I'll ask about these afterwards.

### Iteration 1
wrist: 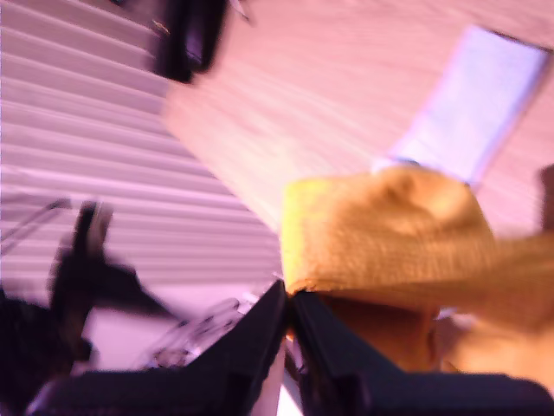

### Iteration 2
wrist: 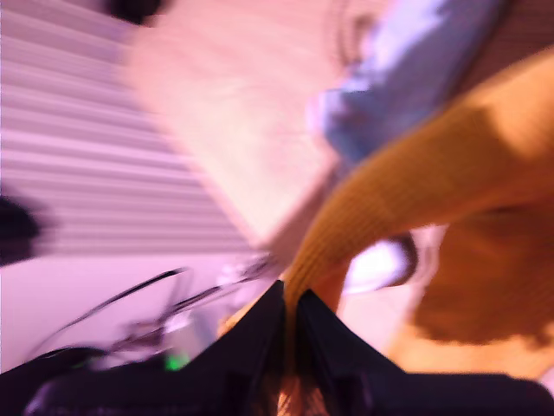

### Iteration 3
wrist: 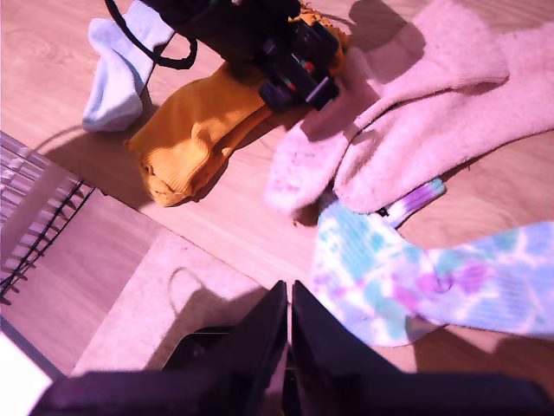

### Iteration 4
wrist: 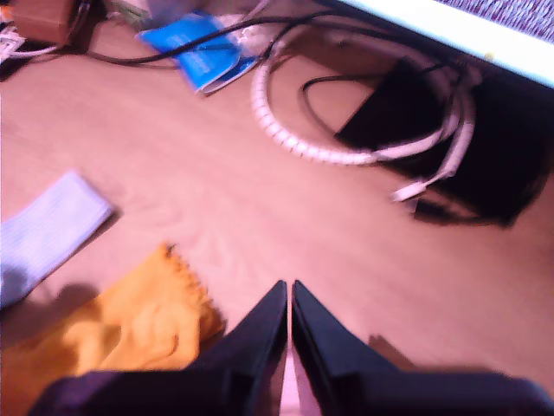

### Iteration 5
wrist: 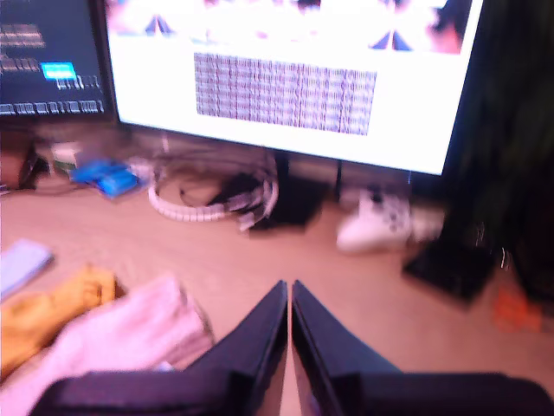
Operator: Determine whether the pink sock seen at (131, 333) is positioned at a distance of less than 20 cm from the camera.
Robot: No
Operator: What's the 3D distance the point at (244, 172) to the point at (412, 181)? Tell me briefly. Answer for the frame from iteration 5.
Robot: It's about 31.0 cm.
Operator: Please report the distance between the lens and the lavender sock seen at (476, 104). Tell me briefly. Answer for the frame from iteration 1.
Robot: 30.5 cm, roughly.
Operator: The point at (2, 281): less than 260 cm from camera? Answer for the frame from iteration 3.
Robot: Yes
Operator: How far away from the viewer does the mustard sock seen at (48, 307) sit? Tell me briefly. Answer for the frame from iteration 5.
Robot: It's 41.7 cm away.
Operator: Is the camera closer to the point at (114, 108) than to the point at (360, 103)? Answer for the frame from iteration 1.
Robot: No
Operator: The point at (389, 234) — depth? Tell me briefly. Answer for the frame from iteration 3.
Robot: 27.3 cm or so.
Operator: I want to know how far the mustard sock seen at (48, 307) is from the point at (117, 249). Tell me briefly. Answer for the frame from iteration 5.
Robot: About 14.9 cm apart.
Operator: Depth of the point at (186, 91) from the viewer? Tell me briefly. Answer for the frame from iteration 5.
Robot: Roughly 60.5 cm.
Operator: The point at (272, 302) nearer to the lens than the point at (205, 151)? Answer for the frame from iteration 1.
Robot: Yes
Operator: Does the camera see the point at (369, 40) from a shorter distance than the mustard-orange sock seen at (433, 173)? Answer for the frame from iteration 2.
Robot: No
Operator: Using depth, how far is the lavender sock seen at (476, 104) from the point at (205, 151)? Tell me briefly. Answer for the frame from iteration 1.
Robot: Roughly 45.1 cm.
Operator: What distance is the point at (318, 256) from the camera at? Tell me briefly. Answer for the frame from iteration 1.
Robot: Depth: 13.2 cm.
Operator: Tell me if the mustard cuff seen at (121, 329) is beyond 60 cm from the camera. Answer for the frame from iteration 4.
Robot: No
